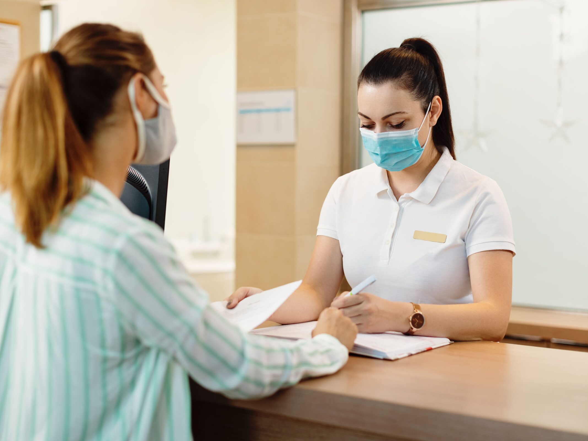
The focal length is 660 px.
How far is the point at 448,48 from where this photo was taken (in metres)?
3.26

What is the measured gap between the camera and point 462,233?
1.66 metres

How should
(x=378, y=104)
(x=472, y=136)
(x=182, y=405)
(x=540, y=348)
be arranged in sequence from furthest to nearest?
(x=472, y=136) > (x=378, y=104) > (x=540, y=348) > (x=182, y=405)

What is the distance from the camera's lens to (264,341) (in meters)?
1.04

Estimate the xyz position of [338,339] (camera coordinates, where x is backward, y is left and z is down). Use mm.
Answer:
(-1226, -83, 223)

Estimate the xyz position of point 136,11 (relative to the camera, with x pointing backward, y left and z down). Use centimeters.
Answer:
(-526, 125, -167)

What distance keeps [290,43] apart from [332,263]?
1.72 m

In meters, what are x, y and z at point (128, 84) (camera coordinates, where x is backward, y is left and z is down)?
(-1.06, 0.26, -0.22)

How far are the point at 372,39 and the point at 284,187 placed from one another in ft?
3.04

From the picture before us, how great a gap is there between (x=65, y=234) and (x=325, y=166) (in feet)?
8.54

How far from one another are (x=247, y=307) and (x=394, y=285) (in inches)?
19.3

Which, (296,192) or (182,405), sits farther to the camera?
(296,192)

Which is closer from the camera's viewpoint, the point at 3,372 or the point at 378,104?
the point at 3,372

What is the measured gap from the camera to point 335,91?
351 cm

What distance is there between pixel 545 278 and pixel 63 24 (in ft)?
12.3

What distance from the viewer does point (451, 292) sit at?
1.71 metres

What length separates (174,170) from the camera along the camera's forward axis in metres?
5.53

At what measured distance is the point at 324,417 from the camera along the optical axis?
1039 millimetres

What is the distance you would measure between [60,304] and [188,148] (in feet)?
15.4

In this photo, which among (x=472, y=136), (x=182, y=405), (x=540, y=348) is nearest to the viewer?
(x=182, y=405)

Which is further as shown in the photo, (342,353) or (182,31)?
(182,31)

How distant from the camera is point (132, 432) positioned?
3.25 feet

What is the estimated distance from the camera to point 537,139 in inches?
121
